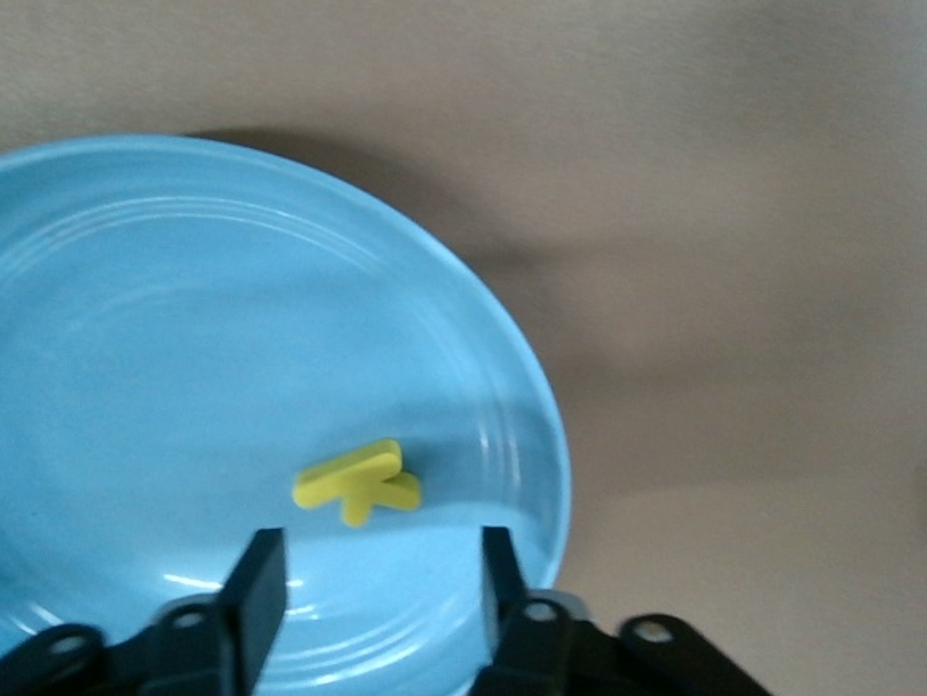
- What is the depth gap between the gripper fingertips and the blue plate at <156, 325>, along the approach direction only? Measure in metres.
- Approximately 0.005 m.
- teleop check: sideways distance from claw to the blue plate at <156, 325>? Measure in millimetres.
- Something like 61 mm left.
